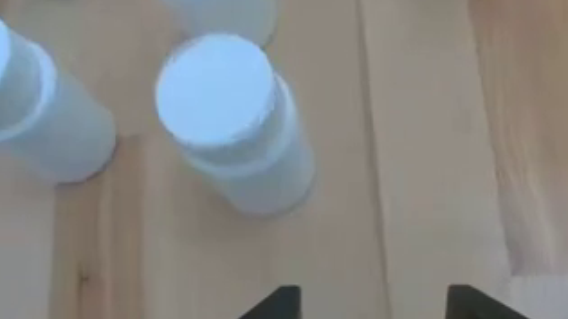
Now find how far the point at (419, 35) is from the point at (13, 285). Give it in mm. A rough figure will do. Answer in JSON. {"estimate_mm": 193}
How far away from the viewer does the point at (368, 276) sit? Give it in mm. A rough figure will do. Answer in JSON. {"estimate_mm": 213}
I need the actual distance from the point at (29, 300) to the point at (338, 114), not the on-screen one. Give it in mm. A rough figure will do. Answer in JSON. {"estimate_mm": 143}
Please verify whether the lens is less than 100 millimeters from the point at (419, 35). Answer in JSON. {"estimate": false}
